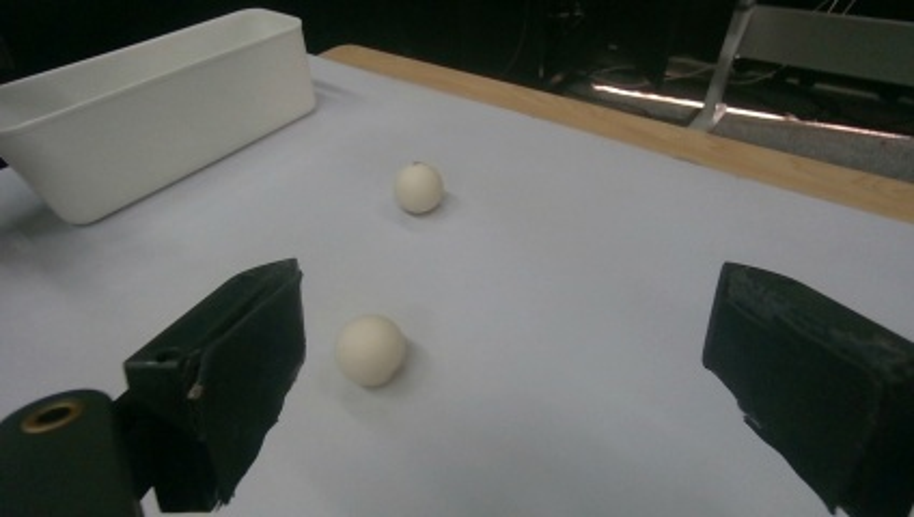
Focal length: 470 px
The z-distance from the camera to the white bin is 0.375 m.
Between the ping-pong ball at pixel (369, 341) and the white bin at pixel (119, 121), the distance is 0.300 m.
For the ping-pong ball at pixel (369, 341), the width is 0.036 m.
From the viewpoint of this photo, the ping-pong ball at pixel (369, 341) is 0.251 m away.
